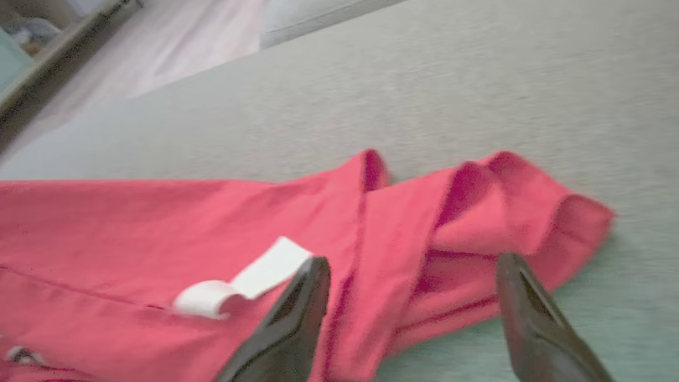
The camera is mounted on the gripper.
1. What's the depth of the red sleeveless jersey at column 80, row 236 in this frame? Use a full sentence.
The red sleeveless jersey at column 80, row 236 appears at a camera distance of 23.4 centimeters.
2. Find the depth of the point at column 131, row 33. Use a full sentence.
In this image, the depth of the point at column 131, row 33 is roughly 263.2 centimeters.
3. please estimate depth for the point at column 464, row 279
Use a full sentence.
The distance between the lens and the point at column 464, row 279 is 15.0 centimeters.
4. How far does the camera sit from the point at column 558, row 173? Use a full sentence.
Looking through the camera, the point at column 558, row 173 is about 17.8 centimeters away.
5. What depth would a depth sensor at the camera report for the point at column 353, row 191? Use a full sentence.
The point at column 353, row 191 appears at a camera distance of 20.0 centimeters.
6. the point at column 636, row 183 further from lens than the point at column 458, row 5
Reply YES or NO.
NO
